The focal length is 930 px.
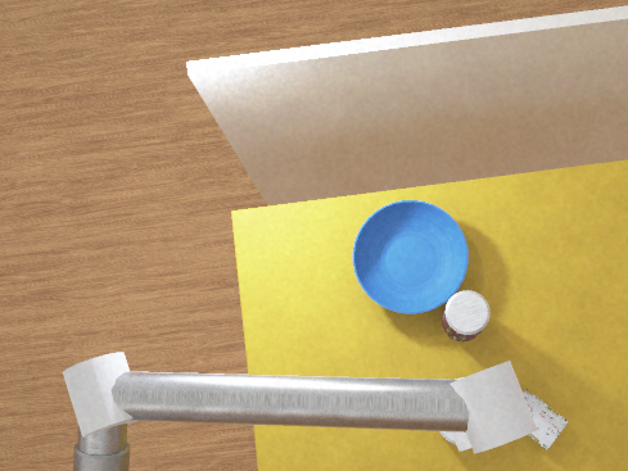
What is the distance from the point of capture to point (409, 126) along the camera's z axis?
1.701m

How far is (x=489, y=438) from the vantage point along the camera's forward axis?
1054 mm

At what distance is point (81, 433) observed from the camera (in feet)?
3.935

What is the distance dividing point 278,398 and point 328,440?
0.336 meters

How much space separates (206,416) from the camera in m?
1.163

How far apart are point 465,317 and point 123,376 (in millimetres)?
485

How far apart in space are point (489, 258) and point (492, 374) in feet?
1.425

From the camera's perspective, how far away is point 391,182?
2.083 m

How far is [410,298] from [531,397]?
243 mm

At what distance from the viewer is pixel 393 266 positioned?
4.861 ft

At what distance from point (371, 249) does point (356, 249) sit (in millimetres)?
34

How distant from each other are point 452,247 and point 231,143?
468 mm

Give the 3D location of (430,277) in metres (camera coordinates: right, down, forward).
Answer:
(0.187, 0.068, 1.472)

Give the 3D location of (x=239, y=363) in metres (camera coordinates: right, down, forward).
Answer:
(-0.186, 0.322, 2.338)

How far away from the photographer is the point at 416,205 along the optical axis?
4.822 ft

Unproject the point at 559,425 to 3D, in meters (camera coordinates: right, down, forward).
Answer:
(0.376, 0.292, 1.391)

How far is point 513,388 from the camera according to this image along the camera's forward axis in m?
1.069

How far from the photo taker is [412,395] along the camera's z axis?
3.586 ft
